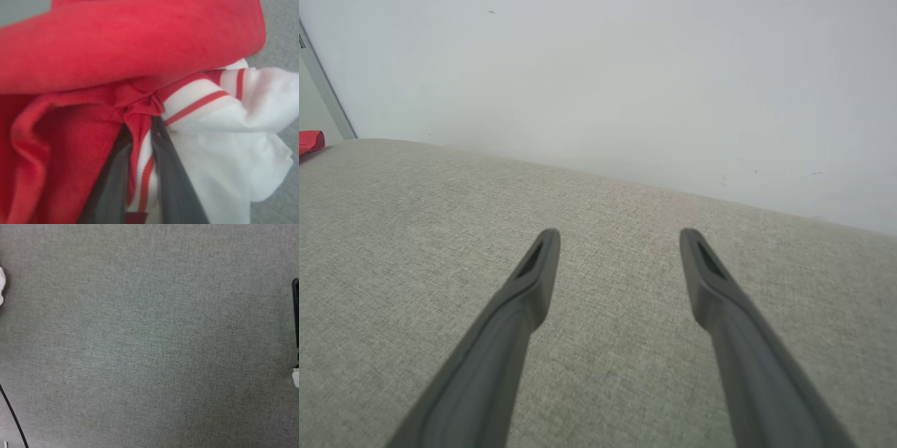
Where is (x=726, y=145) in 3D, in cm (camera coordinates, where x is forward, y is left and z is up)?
(40.5, -17.6, 10.9)

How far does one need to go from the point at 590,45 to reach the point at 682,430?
0.451 metres

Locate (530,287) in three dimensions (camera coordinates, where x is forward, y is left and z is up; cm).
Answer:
(8.5, 1.9, -1.7)

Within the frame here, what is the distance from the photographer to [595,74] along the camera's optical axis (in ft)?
1.447

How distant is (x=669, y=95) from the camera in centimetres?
40.5

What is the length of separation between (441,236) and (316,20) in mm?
818

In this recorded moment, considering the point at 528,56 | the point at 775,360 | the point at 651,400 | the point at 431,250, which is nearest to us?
the point at 775,360

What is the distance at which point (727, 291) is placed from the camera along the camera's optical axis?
0.077 meters

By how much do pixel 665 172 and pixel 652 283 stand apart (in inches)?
12.21

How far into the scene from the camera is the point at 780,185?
0.397 m

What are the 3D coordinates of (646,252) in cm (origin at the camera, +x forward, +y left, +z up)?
(22.0, -3.6, -2.0)

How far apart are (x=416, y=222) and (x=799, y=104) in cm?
42.5

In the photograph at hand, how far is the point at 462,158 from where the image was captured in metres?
0.419

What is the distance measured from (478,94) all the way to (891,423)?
656 mm

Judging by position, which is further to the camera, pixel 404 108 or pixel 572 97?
pixel 404 108

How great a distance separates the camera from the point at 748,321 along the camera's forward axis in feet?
0.230

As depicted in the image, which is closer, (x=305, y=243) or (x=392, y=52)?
(x=305, y=243)

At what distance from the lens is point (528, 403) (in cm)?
14.0

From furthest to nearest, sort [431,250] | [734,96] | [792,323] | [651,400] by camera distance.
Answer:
[734,96]
[431,250]
[792,323]
[651,400]

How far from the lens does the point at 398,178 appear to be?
13.92 inches

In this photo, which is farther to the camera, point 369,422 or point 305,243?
point 305,243

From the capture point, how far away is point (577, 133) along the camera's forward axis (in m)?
0.508

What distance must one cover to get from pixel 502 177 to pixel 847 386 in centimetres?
33.5
